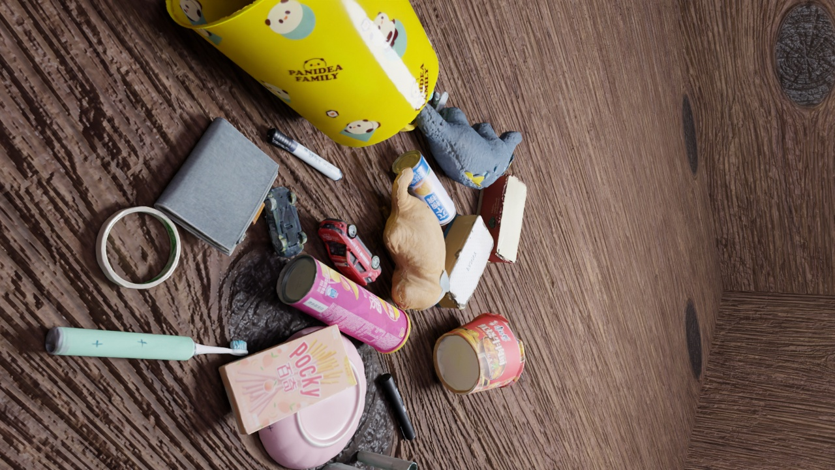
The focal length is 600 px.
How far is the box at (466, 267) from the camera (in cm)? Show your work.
Edge pixels: (470, 215), (463, 309)
Actual size parallel to the image plane ≈ 17.0 cm
Size in the image = √((470 − 463)² + (309 − 215)²) = 94 px
Distance from the camera = focal length × actual size ÷ size in the image = 600 × 17.0 ÷ 94 = 108.5 cm
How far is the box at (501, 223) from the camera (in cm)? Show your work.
Edge pixels: (507, 174), (494, 262)
Actual size parallel to the image plane ≈ 17.6 cm
Size in the image = √((507 − 494)² + (262 − 174)²) = 89 px
Distance from the camera = focal length × actual size ÷ size in the image = 600 × 17.6 ÷ 89 = 118.7 cm
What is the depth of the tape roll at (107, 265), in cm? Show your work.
Edge pixels: (95, 247), (181, 247)
Actual size parallel to the image plane ≈ 8.9 cm
Size in the image = 181 − 95 = 86 px
Distance from the camera = focal length × actual size ÷ size in the image = 600 × 8.9 ÷ 86 = 62.1 cm
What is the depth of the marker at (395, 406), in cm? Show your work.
Edge pixels: (382, 374), (413, 439)
Actual size parallel to the image plane ≈ 11.6 cm
Size in the image = √((413 − 382)² + (439 − 374)²) = 72 px
Distance from the camera = focal length × actual size ÷ size in the image = 600 × 11.6 ÷ 72 = 96.7 cm
